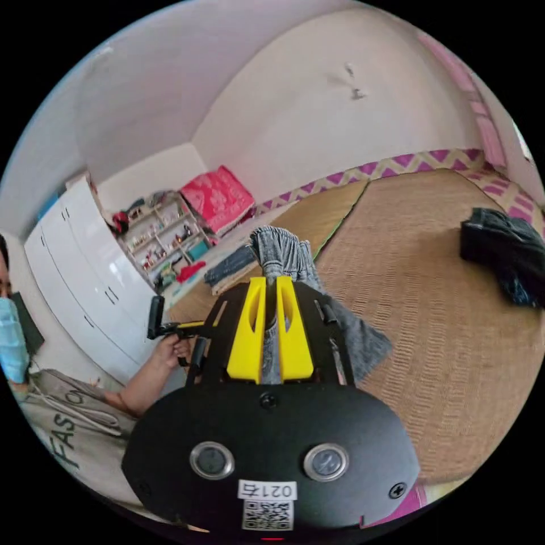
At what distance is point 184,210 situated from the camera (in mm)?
2981

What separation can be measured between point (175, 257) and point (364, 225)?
343.6 cm

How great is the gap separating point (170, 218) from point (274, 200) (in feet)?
7.215

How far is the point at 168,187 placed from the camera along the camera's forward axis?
273.4 centimetres

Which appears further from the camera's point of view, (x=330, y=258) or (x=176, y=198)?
(x=176, y=198)

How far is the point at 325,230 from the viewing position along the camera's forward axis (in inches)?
42.06

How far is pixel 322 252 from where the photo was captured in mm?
851

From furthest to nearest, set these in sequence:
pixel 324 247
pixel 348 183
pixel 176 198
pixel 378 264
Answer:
pixel 176 198, pixel 348 183, pixel 324 247, pixel 378 264

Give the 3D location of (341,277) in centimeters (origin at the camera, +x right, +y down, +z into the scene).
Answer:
(27.0, -1.5, 63.1)

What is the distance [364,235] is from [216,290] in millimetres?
994

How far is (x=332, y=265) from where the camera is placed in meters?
0.718

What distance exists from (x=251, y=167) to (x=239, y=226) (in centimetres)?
122.0

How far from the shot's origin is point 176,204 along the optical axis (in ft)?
9.581

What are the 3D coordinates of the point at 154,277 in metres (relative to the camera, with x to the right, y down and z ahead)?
(-2.454, -0.062, 2.802)

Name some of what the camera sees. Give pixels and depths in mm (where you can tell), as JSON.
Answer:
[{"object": "woven mat", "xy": [431, 318]}, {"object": "white gray jeans", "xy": [286, 255]}, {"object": "shelf", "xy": [164, 235], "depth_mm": 2882}]

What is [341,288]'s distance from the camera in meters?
0.581

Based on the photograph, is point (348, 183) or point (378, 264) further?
point (348, 183)

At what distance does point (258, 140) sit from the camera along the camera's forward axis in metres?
2.150
